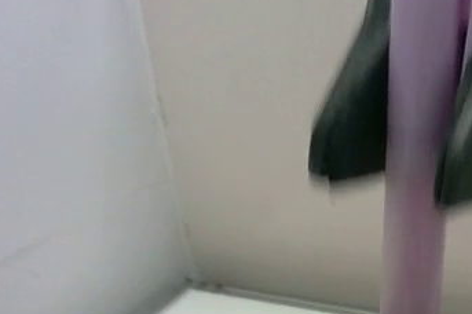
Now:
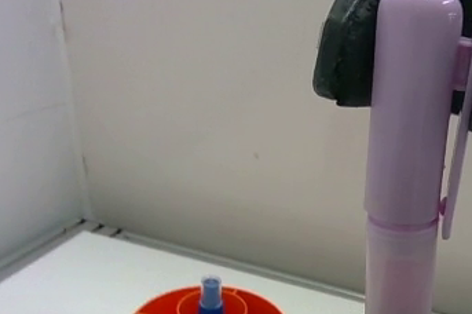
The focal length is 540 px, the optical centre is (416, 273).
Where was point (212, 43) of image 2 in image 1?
[285, 107]
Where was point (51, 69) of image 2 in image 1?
[154, 151]
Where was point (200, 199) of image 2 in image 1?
[286, 249]
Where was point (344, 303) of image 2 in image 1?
out of view
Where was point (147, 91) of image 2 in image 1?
[233, 158]
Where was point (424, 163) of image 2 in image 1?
moved
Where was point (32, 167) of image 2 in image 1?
[143, 238]
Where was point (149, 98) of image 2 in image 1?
[235, 164]
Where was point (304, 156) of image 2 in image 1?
[376, 198]
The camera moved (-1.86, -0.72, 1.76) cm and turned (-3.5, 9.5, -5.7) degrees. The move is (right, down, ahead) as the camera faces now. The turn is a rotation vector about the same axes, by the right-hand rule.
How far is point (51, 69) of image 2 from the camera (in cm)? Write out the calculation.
Match in image 1: (154, 151)
Lens distortion: too large to triangulate
Depth ≈ 72.4 cm
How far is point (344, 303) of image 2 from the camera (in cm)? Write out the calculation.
Match in image 1: out of view, so can't triangulate
Depth ≈ 76.8 cm
